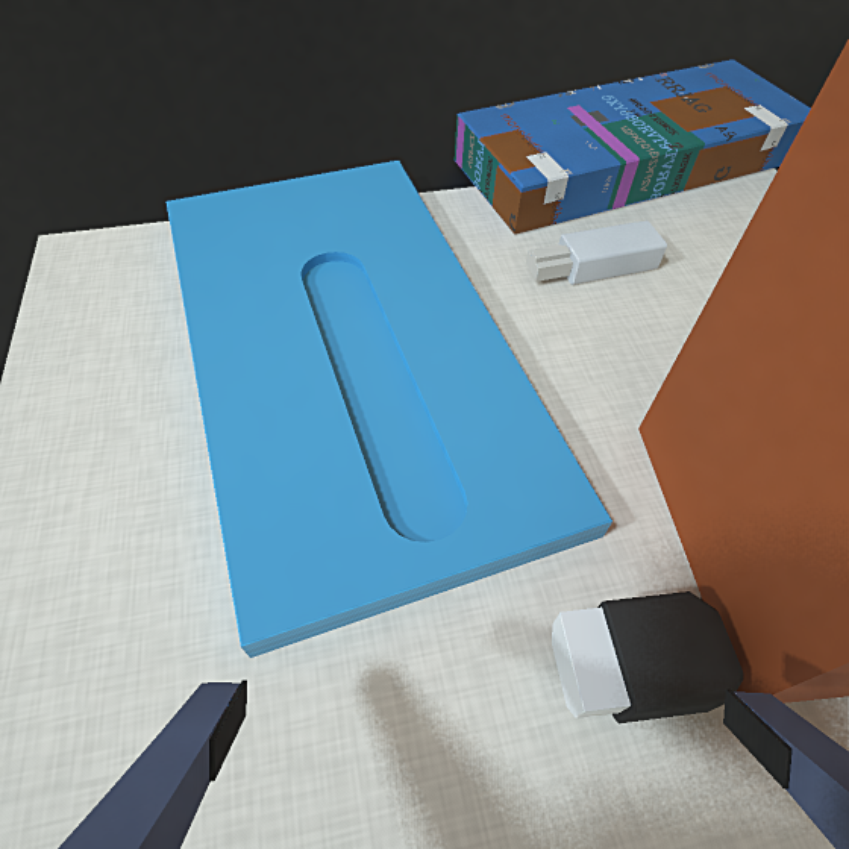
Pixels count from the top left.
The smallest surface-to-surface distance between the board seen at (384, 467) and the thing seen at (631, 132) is 0.032 m.
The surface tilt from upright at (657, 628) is 90 degrees.
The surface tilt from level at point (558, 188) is 90 degrees.
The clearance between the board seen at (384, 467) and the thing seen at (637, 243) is 0.029 m.
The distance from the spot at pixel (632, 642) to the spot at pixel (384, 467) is 0.083 m.
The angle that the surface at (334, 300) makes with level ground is 0 degrees.
